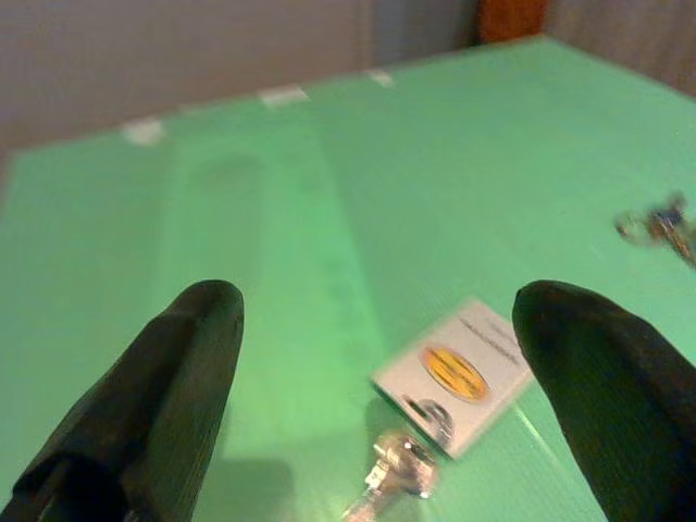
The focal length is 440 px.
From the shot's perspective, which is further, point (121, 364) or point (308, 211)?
point (308, 211)

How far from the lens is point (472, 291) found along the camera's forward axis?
266mm

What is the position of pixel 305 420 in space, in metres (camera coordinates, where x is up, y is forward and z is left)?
(-0.075, 0.212, 0.022)

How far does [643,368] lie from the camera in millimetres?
66

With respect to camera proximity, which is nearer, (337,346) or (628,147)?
(337,346)

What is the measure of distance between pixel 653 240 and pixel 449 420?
195mm

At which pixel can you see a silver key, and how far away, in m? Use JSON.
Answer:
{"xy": [397, 469], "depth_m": 0.194}

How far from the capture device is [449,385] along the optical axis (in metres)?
0.218

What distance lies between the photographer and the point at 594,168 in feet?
1.156

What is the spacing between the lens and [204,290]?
0.091 metres

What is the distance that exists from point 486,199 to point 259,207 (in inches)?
6.70

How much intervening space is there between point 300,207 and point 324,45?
68.6 centimetres

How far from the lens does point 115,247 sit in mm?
310

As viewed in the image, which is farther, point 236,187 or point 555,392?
point 236,187

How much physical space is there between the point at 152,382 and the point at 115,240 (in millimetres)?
290

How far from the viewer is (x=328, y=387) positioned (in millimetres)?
224

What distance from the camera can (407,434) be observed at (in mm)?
204

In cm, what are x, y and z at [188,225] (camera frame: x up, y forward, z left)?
(2.7, 32.2, 11.9)
